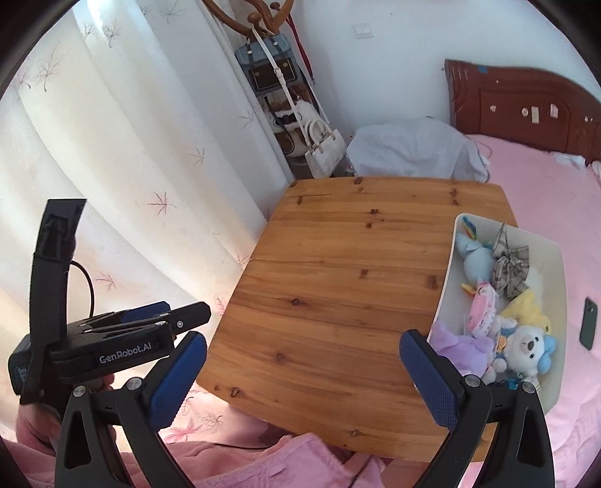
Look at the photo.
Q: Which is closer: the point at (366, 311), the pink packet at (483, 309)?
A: The pink packet at (483, 309)
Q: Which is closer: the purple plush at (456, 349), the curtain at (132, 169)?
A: The purple plush
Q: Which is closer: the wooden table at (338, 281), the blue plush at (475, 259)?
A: The blue plush
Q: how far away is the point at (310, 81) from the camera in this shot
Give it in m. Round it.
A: Around 0.79 metres
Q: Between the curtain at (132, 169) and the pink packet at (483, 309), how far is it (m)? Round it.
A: Around 0.61 metres
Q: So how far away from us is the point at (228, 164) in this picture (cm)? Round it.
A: Around 52 centimetres
